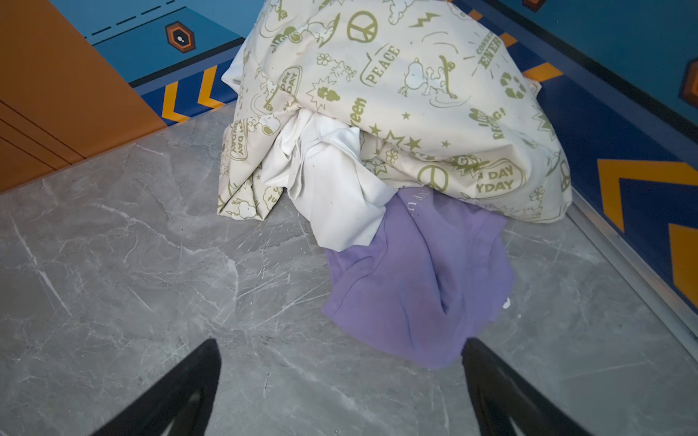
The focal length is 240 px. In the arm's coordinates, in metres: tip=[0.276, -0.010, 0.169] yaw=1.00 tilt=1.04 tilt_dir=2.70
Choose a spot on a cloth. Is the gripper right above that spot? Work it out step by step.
Cloth: pixel (338, 194)
Spot straight below the gripper: (377, 364)
Gap right in the picture: about -0.019 m
Gap up in the picture: about 0.127 m
Picture right, in the arm's axes = (cos(yaw), sin(yaw)) = (cos(1.00), sin(1.00)) = (0.540, 0.841)
Picture up, in the arm's axes = (-sin(yaw), cos(yaw)) = (-0.841, 0.540)
Move = gap right * picture right + gap up * picture up = -0.019 * (0.540, 0.841) + 0.127 * (-0.841, 0.540) = (-0.117, 0.053) m
Target = tip + move = (0.276, -0.010) + (-0.117, 0.053) = (0.159, 0.043) m
Distance to move = sqrt((-0.117)^2 + 0.053^2) = 0.128 m
Lined up (within 0.02 m)? 0.128 >= 0.02, so no
